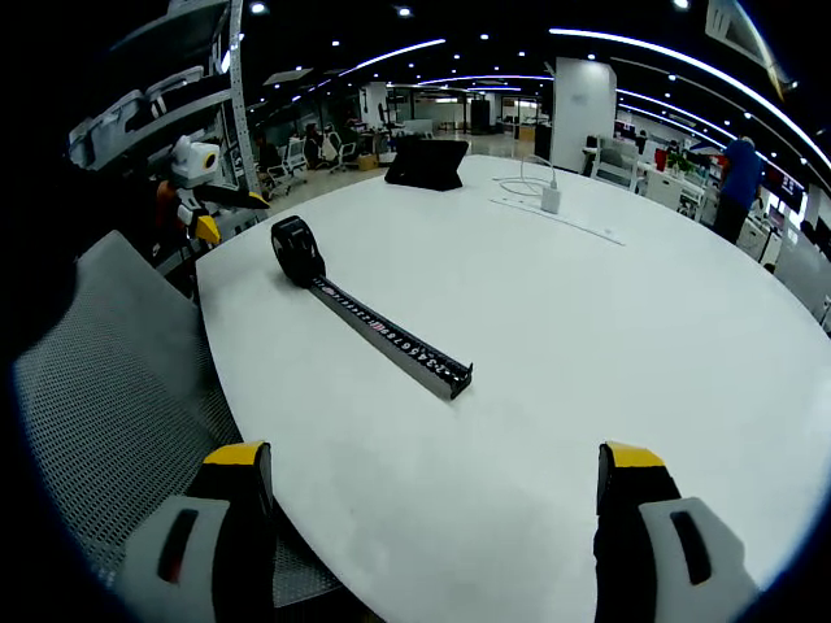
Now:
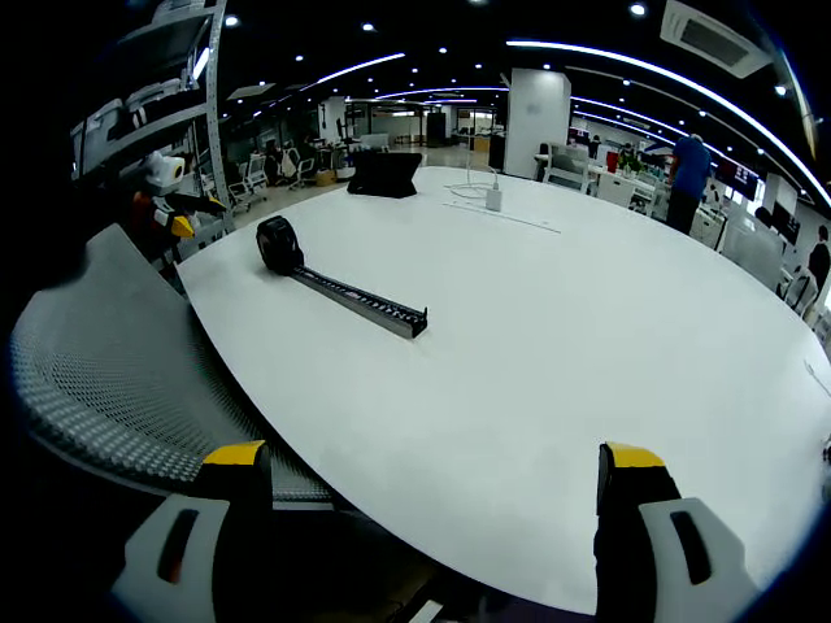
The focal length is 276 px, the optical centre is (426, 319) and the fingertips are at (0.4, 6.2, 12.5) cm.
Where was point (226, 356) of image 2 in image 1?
[224, 378]
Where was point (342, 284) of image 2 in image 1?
[365, 307]
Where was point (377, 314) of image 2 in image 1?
[407, 360]
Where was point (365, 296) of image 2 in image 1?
[394, 331]
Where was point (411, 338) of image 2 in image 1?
[448, 399]
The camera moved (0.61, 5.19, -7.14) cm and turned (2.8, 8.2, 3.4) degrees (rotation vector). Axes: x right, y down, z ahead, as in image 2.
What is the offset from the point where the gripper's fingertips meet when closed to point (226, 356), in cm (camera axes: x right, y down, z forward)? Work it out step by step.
Same point in image 1: (224, 378)
Lens distortion: too large to triangulate
Depth by eye ~ 25.5 cm
Right of the camera ~ -23.0 cm
Down from the camera ~ 4.3 cm
Offset = (right, down, depth) - fingertips = (-23.0, 4.3, 25.5) - (0.4, 6.2, 12.5) = (-23.4, -1.9, 13.0) cm
If I closed now, would that point be between the fingertips? no
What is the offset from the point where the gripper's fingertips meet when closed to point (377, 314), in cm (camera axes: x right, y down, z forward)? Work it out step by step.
Same point in image 1: (407, 360)
Lens distortion: small
Corrected for the turn = (407, 360) rotated by (-2.8, -8.2, -3.4) degrees = (369, 377)
Shift in y = 377 - 314 = 63 px
Pixels from centre = 377 - 319 = 58 px
Depth = (focal length * move down - pixels from centre * move ahead) / shift = (276 * 5.19 - 58 * (-7.14)) / 63 = (1432.44 - (-414.12)) / 63 = 1846.56 / 63 = 29.3 cm
Right of the camera = (x - centre x) * depth / focal length = (377 - 426) * 29.3 / 276 = -5.2 cm
Down from the camera = (y - centre y) * depth / focal length = (314 - 319) * 29.3 / 276 = -0.5 cm
Offset = (right, down, depth) - fingertips = (-5.2, -0.5, 29.3) - (0.4, 6.2, 12.5) = (-5.6, -6.7, 16.8) cm
If I closed now, would that point be between the fingertips? no
